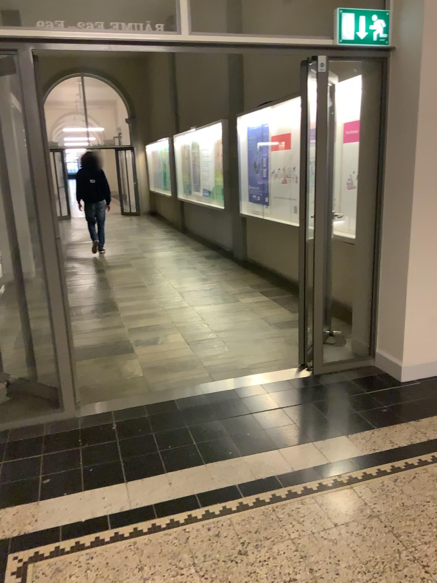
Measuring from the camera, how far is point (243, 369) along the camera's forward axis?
11.8 feet

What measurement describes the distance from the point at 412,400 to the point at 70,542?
6.89 feet

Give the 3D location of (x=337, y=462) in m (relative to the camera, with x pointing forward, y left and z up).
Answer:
(2.44, -0.60, -0.90)

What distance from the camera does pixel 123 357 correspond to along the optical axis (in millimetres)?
3904

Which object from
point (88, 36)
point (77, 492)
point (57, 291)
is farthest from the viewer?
point (57, 291)

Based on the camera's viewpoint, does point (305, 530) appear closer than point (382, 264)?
Yes

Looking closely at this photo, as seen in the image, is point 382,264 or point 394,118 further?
point 382,264

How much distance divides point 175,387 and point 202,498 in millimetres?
1196

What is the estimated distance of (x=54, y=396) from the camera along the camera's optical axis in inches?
127

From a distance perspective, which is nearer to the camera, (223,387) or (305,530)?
(305,530)

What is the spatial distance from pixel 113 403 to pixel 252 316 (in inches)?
79.3

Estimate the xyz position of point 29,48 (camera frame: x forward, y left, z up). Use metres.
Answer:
(2.54, 0.99, 1.25)

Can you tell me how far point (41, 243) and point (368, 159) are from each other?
2.26m

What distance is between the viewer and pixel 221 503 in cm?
218

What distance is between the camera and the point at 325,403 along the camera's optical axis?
3041mm

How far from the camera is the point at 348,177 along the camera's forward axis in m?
3.62

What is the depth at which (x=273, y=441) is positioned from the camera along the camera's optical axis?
2648mm

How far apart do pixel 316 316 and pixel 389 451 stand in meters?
1.10

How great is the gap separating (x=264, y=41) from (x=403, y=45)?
0.85m

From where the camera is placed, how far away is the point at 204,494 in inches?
88.2

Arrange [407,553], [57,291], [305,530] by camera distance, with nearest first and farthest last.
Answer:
[407,553]
[305,530]
[57,291]

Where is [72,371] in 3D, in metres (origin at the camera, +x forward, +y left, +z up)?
(3.65, 1.09, -0.65)

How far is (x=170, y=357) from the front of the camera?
12.7 ft
